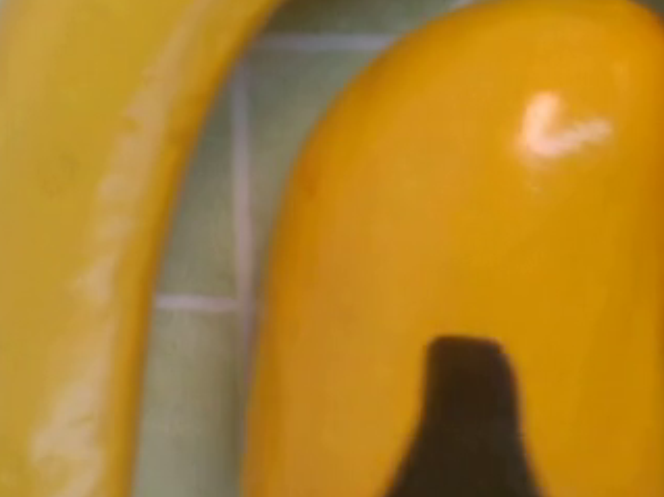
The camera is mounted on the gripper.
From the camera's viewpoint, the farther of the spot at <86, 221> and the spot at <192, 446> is the spot at <192, 446>.
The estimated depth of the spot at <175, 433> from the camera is 23.6 centimeters.
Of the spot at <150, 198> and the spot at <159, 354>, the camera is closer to the spot at <150, 198>.
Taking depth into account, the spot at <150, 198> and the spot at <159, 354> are 4.8 centimeters apart.
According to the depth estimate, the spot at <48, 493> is 20.4 centimeters from the camera.
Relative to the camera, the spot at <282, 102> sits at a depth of 22.3 centimeters.
